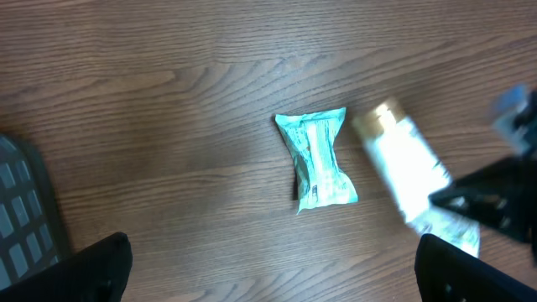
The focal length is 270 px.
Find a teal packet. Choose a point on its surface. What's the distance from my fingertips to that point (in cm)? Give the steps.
Where the fingertips would meet: pixel (266, 248), depth ≈ 9.5 cm
Teal packet: pixel (308, 130), depth ≈ 33.7 cm
Forward = object depth - fingertip depth = 33.7 - 9.5 = 24.2 cm
Right of the fingertips ≈ 4.9 cm
Down from the fingertips ≈ -6.0 cm
Straight-line distance = √(forward² + right² + down²) = √(24.2² + 4.9² + (-6.0)²) = 25.4 cm
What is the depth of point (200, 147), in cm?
33.7
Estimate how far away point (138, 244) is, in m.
0.34
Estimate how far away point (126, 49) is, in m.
0.31
